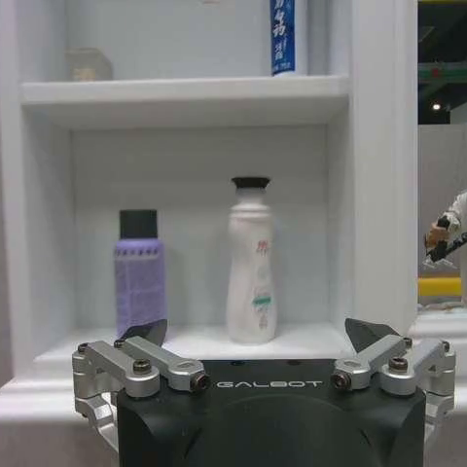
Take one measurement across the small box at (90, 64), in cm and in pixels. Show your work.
Real size: about 3.8 cm
Edges: (66, 64), (111, 64)
Apparent size = 111 - 66 = 45 px
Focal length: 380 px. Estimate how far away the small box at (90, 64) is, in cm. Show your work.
Distance = focal length * real size / apparent size = 380 * 3.8 / 45 = 32.1 cm
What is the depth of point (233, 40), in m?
0.377
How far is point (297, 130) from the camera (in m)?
0.368
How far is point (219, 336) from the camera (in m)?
0.351
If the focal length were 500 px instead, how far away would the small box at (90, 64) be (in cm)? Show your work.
Distance = focal length * real size / apparent size = 500 * 3.8 / 45 = 42.2 cm
